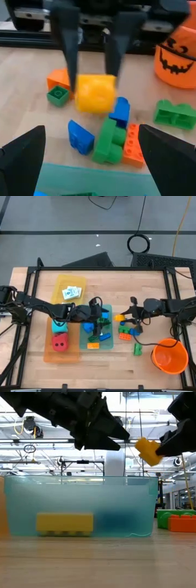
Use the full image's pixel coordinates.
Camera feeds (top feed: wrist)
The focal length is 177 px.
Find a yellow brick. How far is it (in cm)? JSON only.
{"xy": [95, 93], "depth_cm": 13.4}
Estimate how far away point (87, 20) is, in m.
0.19
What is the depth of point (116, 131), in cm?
26.8
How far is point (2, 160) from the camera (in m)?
0.06
